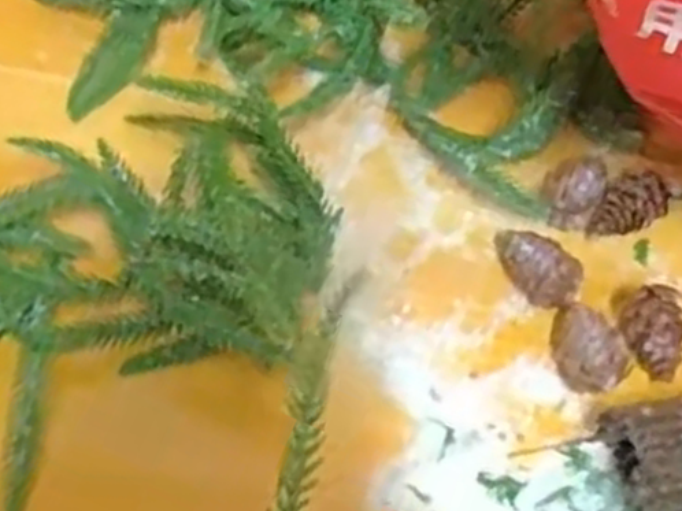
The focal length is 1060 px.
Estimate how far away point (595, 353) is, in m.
0.379
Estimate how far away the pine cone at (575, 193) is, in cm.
42.3
